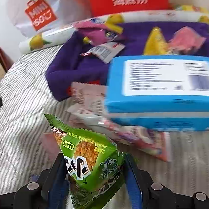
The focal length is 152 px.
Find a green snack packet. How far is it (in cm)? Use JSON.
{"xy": [92, 162], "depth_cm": 8.9}
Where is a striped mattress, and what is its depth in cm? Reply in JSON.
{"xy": [5, 137], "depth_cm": 24.4}
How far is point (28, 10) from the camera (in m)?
0.353
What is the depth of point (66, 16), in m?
0.369
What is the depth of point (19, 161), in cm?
20.6
